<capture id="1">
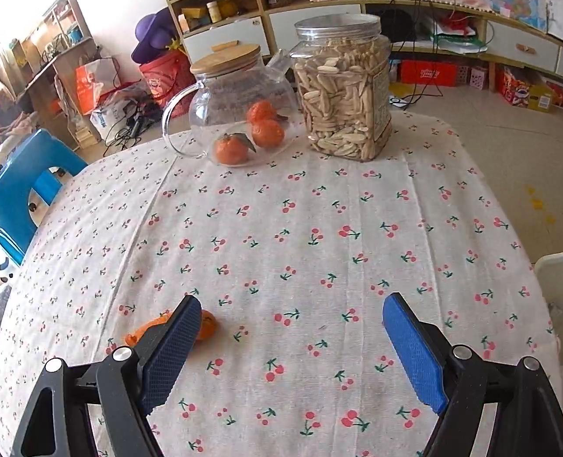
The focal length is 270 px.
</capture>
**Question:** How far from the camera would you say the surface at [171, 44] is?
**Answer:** 100.9 centimeters

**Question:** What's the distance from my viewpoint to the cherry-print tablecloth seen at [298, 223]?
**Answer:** 24.8 centimeters

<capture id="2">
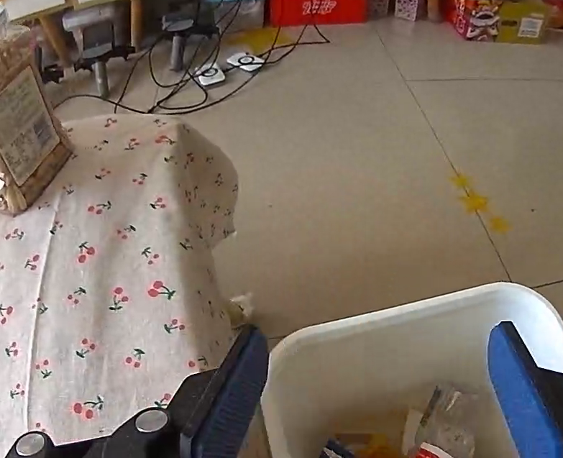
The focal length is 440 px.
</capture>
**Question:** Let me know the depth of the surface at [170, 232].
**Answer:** 30.6 centimeters

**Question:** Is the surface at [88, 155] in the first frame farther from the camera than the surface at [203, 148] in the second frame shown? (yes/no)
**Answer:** yes

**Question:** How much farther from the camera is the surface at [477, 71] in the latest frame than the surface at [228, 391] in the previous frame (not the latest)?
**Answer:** 82.7 centimeters

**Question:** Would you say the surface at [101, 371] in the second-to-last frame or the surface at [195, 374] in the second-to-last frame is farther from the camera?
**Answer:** the surface at [195, 374] in the second-to-last frame

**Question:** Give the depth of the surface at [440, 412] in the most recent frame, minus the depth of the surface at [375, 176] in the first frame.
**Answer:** 12.2 centimeters

